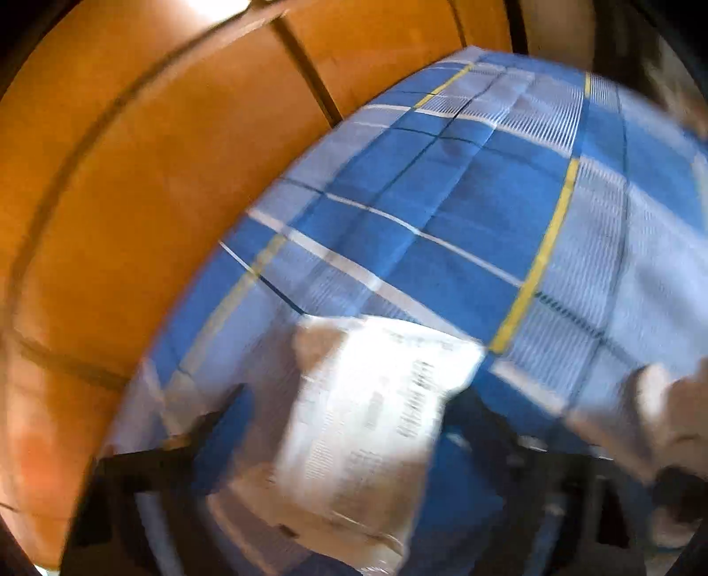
depth from camera for point <340, 213>
Report lengths in cm.
17.8
Say how much deeper point <279, 139> sits than point <396, 162>. Report lengths in cm.
4.3
Compared with point <330, 100>, is point <278, 282> closer to the camera? True or false?
True.
the depth at point <146, 166>? Report lengths in cm.
14.9
how far point <279, 139> from point <146, 166>
Report lengths in cm.
13.2
How distant is point <261, 99> from point <278, 282>? Report lengths in cm.
17.9
How far does point <261, 99> lie from the point of view of this shot? Report lengths in cm.
18.6
